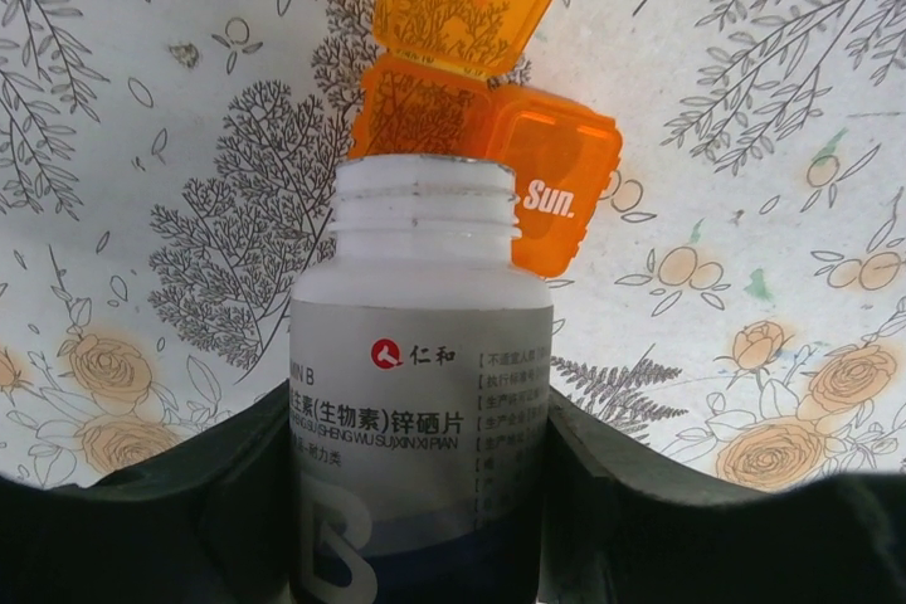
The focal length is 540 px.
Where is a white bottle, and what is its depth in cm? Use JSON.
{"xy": [422, 321], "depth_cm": 8.3}
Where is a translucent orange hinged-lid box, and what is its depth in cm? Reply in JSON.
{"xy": [466, 37], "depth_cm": 10.3}
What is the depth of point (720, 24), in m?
0.12
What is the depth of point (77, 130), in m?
0.14
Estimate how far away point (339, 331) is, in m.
0.09
